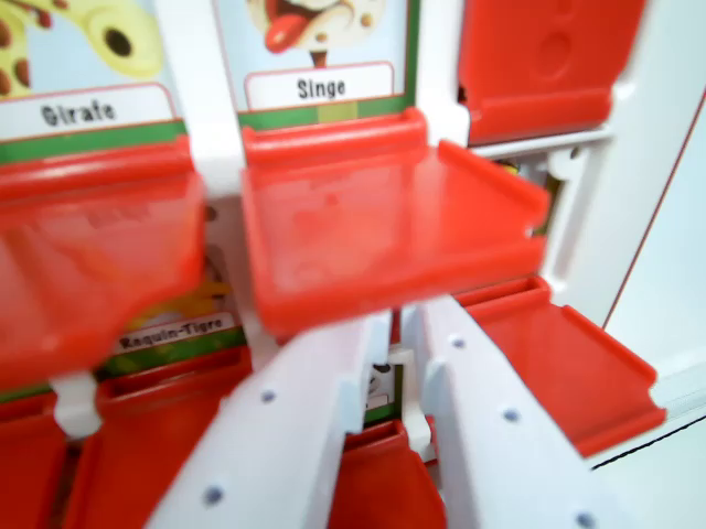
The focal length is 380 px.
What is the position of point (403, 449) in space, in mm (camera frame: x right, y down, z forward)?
(13, 52, 99)

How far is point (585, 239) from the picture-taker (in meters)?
0.077

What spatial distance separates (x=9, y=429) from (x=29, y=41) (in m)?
0.060

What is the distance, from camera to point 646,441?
0.140 m

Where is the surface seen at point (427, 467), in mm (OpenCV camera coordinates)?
(22, 66, 117)

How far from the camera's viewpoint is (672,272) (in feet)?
0.390

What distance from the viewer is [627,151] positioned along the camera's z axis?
67 millimetres

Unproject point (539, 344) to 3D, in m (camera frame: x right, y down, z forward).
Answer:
(0.035, 0.018, 0.073)

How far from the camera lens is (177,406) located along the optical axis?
2.63 inches

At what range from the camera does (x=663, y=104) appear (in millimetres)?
64

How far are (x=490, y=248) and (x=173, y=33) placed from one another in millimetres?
43

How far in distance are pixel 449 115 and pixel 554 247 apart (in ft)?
0.139

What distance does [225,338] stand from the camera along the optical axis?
0.075m

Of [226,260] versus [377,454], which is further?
[377,454]

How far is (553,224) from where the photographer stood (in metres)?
0.080

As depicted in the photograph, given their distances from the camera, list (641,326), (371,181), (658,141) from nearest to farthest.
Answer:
(371,181) < (658,141) < (641,326)

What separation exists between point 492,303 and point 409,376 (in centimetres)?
2.8

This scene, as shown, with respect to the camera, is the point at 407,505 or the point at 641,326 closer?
the point at 407,505

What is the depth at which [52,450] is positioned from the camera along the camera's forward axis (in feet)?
0.200

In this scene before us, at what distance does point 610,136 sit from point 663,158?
0.57 inches

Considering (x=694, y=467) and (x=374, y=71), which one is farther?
(x=694, y=467)

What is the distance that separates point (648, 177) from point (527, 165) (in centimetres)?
2.2

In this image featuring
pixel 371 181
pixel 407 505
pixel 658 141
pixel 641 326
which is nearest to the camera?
pixel 371 181
